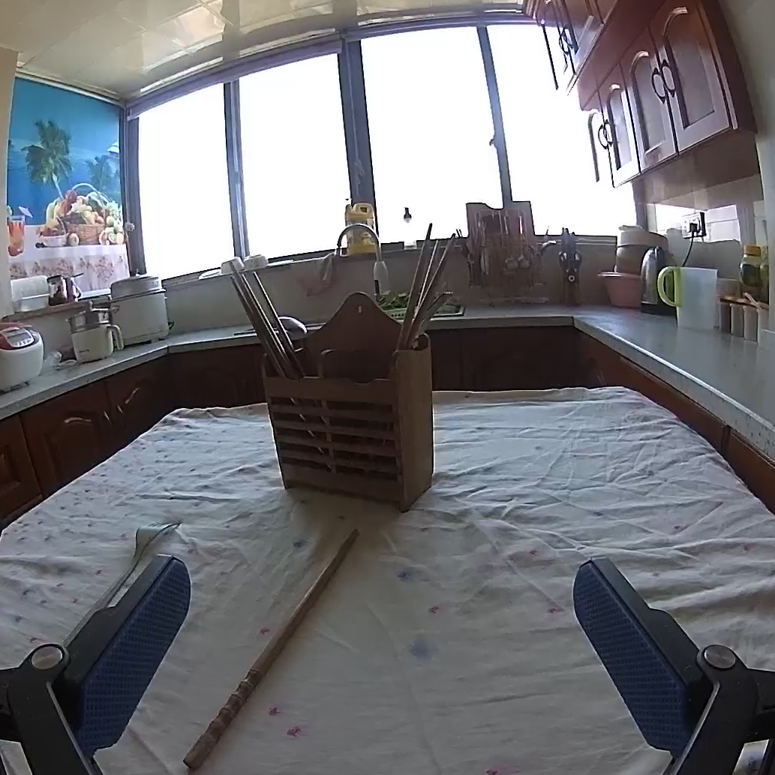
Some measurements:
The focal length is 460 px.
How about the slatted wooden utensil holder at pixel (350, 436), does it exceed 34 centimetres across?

no

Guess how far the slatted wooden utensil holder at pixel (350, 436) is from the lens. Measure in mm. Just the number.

408

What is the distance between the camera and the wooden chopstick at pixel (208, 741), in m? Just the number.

0.176

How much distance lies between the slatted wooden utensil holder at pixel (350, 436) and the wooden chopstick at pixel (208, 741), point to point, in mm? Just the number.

279

